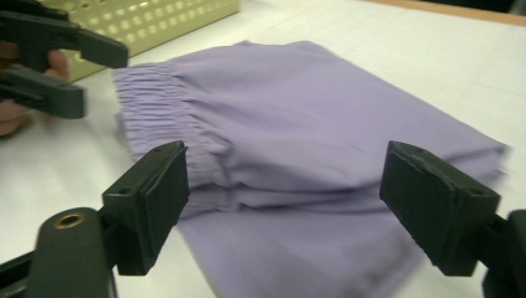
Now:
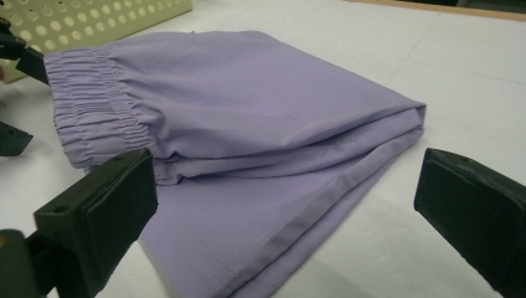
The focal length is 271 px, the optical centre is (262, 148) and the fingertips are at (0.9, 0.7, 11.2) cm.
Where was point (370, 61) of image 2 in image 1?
[434, 82]
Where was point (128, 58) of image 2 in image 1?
[191, 76]
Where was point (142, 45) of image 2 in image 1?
[203, 61]
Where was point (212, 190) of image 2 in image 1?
[274, 222]
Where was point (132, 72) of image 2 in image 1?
[195, 91]
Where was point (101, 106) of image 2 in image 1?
[168, 128]
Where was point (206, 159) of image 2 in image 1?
[271, 191]
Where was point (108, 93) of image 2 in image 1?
[173, 114]
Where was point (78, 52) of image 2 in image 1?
[144, 69]
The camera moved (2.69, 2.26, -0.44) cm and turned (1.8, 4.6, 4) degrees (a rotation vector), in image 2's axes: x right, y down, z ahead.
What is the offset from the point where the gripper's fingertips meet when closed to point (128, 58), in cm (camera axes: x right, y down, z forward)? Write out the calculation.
Match in image 1: (191, 76)
Lens distortion: small
Without the rotation = (191, 76) rotated by (-1.8, -4.6, -4) degrees = (163, 89)
Parallax in x = 163 - 128 = 35 px
Pixels from centre = 163 - 262 = -99 px
Depth = (focal length × move right - pixels from centre × move ahead) / parallax = (271 × 2.69 - (-99) × (-0.44)) / 35 = (728.99 - 43.56) / 35 = 685.43 / 35 = 19.6 cm
Right of the camera = (x - centre x) × depth / focal length = (128 - 262) × 19.6 / 271 = -9.7 cm
Down from the camera = (y - centre y) × depth / focal length = (58 - 148) × 19.6 / 271 = -6.5 cm
From the fingertips = (right, down, depth) - fingertips = (-9.7, -6.5, 19.6) - (0.9, 0.7, 11.2) = (-10.6, -7.2, 8.4) cm
Between the fingers? no
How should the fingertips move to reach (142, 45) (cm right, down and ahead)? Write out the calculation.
Match in image 1: (203, 61)
Lens distortion: small
Without the rotation = (203, 61) rotated by (-1.8, -4.6, -4) degrees = (175, 74)
Parallax in x = 175 - 142 = 33 px
Pixels from centre = 175 - 262 = -87 px
Depth = (focal length × move right - pixels from centre × move ahead) / parallax = (271 × 2.69 - (-87) × (-0.44)) / 33 = (728.99 - 38.28) / 33 = 690.71 / 33 = 20.9 cm
Right of the camera ≈ -9.4 cm
Down from the camera ≈ -8.1 cm
From the fingertips = (right, down, depth) - fingertips = (-9.4, -8.1, 20.9) - (0.9, 0.7, 11.2) = (-10.3, -8.8, 9.7) cm
Between the fingers? no
